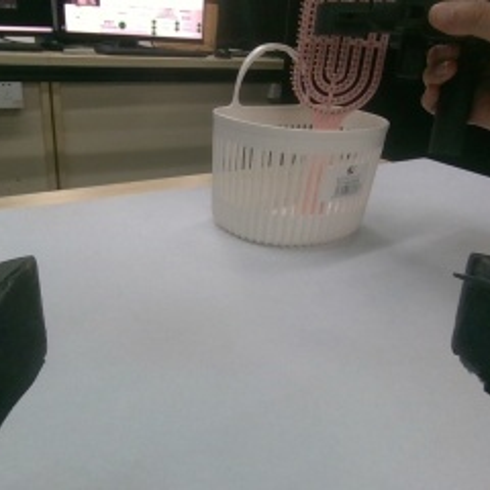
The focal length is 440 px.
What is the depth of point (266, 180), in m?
0.35
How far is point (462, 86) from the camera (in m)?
0.32
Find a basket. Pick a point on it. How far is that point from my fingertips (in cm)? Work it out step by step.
Where the fingertips would meet: at (243, 274), depth: about 11.4 cm
Basket: at (292, 170), depth: about 34.2 cm
Ahead = object depth - fingertip depth = 34.2 - 11.4 = 22.8 cm
Right of the fingertips: about 5.8 cm
Down from the fingertips: about -6.5 cm
Total distance = sqrt(ahead^2 + right^2 + down^2) = sqrt(22.8^2 + 5.8^2 + (-6.5)^2) = 24.4 cm
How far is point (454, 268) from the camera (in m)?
0.36
